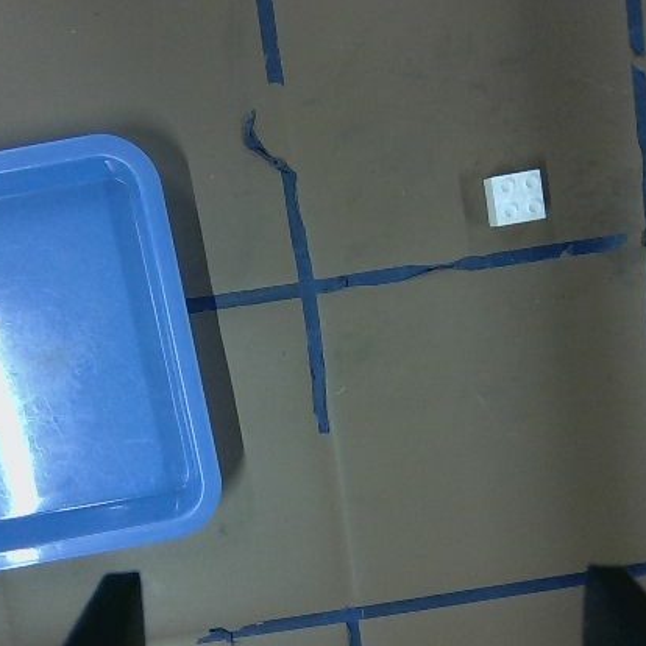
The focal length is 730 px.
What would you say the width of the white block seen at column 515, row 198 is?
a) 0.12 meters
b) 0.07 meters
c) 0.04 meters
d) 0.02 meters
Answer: c
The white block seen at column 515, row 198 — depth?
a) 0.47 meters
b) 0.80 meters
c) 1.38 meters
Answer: a
